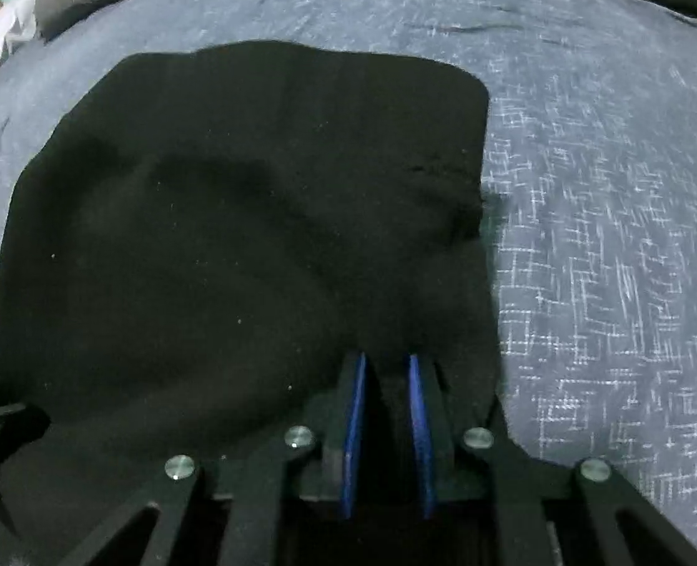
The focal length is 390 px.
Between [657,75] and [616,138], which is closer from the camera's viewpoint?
[616,138]

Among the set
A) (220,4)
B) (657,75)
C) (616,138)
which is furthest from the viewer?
(220,4)

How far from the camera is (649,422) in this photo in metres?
0.12

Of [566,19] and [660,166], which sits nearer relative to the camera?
[660,166]

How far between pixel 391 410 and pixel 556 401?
6.9 cm

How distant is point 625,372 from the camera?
0.13 meters

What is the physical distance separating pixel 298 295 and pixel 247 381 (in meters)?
0.04

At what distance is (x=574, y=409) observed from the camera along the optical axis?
12.8cm

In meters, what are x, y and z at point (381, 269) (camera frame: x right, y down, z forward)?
(0.012, -0.005, 0.144)

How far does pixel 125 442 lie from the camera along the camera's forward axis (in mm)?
116

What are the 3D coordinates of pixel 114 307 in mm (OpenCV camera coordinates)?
(-95, 11, 133)

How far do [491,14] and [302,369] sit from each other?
41.7cm

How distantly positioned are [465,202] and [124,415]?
16.3 cm

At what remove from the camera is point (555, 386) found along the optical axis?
134mm

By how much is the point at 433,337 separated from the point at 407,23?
33.2cm

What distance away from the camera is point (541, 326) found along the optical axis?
14.8 centimetres

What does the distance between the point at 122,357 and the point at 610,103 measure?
1.156 ft

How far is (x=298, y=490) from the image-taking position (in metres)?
0.07

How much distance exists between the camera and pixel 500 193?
187mm

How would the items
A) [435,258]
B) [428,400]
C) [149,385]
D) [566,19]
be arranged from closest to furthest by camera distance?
[428,400] < [149,385] < [435,258] < [566,19]

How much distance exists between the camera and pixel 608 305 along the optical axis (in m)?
0.15

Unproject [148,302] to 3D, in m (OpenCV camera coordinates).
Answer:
(-0.079, 0.008, 0.135)

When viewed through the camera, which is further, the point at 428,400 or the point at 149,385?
the point at 149,385
